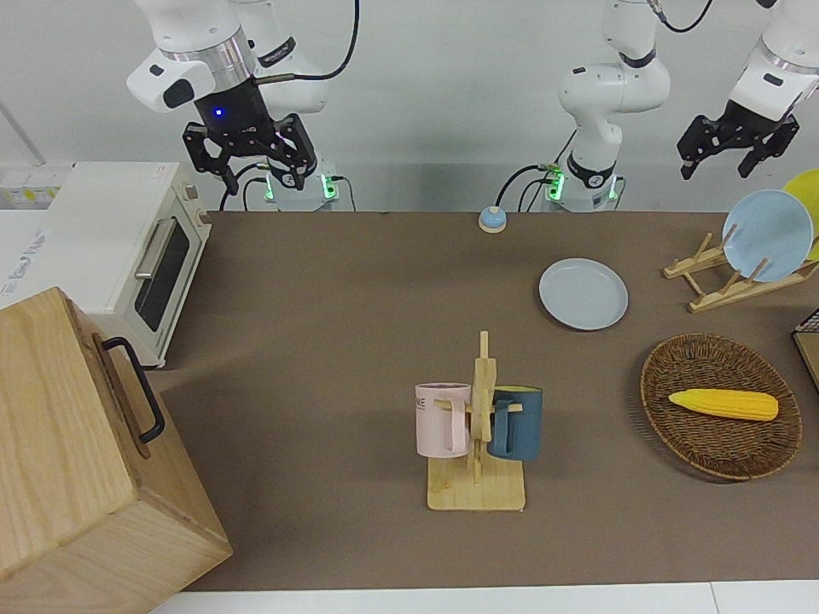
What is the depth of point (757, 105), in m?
0.606
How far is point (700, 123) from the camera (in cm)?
70.8
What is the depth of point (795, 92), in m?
0.595
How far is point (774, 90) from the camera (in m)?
0.598
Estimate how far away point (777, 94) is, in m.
0.597
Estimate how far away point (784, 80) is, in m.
0.601
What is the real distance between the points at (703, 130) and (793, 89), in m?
0.118
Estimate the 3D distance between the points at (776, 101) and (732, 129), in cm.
11.4
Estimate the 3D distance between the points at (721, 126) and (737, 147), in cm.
5.4
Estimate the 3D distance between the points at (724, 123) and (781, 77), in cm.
10.5
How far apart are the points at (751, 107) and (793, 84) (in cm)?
4.7
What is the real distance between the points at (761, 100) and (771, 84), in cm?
2.1
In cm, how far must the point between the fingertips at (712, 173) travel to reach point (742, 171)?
4.5
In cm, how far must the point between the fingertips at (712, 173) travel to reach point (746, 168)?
4.6
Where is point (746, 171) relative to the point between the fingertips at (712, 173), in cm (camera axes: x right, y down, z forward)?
4.5, 0.1, -1.2
